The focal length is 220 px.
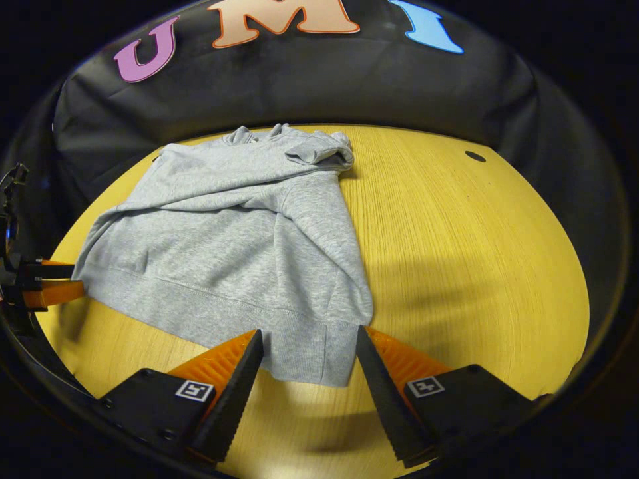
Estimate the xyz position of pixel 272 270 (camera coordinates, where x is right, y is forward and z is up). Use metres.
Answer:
(-0.039, 0.172, -0.029)

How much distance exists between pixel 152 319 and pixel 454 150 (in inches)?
23.83

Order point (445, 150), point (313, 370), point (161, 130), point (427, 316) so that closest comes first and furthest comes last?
point (313, 370), point (427, 316), point (445, 150), point (161, 130)

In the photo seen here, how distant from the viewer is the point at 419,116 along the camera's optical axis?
1.385 feet

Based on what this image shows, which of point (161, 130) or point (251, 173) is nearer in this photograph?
point (251, 173)

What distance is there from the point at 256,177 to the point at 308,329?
198 millimetres

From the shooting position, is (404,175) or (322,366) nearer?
(322,366)

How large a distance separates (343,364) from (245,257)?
12.8 cm

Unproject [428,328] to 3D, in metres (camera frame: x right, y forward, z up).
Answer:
(0.082, 0.131, -0.074)

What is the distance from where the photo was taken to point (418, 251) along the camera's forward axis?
18.2 centimetres

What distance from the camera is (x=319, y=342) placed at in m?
0.128

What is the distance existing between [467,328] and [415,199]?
17.5cm

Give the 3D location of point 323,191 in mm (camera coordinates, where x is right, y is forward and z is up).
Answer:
(4, 215, 57)

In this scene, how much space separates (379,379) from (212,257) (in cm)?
17.2

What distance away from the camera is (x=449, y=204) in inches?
9.09

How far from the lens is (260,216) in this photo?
215mm

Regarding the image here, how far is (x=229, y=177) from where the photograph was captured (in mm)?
241

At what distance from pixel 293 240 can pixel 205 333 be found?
11.8 centimetres

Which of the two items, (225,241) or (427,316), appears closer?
(427,316)

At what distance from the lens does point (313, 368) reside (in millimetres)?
116

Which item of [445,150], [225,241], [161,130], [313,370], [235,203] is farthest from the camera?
[161,130]

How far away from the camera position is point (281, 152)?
0.294 m

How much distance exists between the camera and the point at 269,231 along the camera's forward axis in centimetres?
20.0
